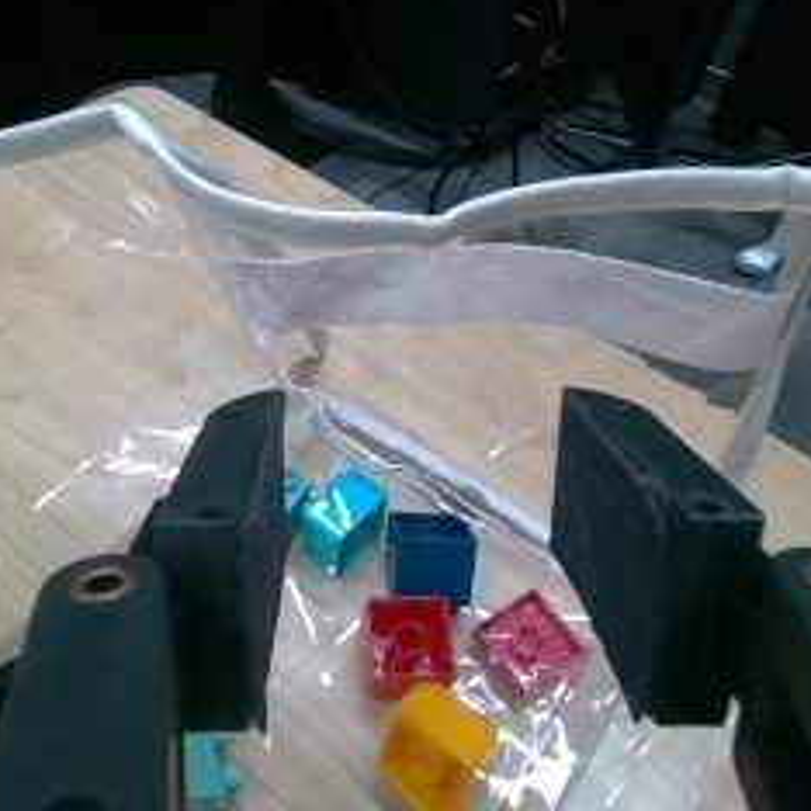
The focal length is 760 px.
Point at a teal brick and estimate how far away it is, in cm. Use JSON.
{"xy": [344, 514], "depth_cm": 30.5}
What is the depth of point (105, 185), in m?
0.48
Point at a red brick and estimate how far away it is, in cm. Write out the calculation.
Position in the image: (407, 642)
Edge pixels: (361, 649), (451, 643)
Size in pixels = sqrt((451 - 361)^2 + (649 - 643)^2) = 90 px
Real size: about 3.4 cm
Depth = focal length * real size / size in pixels = 760 * 3.4 / 90 = 28.7 cm
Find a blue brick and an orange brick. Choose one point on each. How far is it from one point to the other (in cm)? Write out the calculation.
Blue brick: at (431, 556), depth: about 29.4 cm
Orange brick: at (431, 739), depth: about 24.2 cm
Offset across the image: about 4.8 cm
Depth offset = 29.4 - 24.2 = 5.2 cm
Straight-line distance = sqrt(offset across the image^2 + depth offset^2) = sqrt(4.8^2 + 5.2^2) = 7.1 cm
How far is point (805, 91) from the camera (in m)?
1.72
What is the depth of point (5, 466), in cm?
33.7
